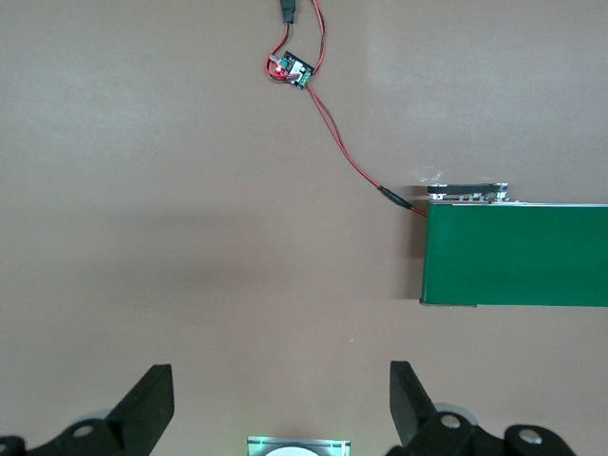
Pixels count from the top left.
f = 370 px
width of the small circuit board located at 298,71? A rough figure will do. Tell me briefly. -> The physical width of the small circuit board located at 298,71 comes out to 3 centimeters.
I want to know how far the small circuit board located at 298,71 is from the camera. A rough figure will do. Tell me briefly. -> The camera sees the small circuit board located at 298,71 at a depth of 53 centimeters.
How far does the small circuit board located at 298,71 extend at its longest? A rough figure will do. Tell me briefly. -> The estimate for the length of the small circuit board located at 298,71 is 5 centimeters.
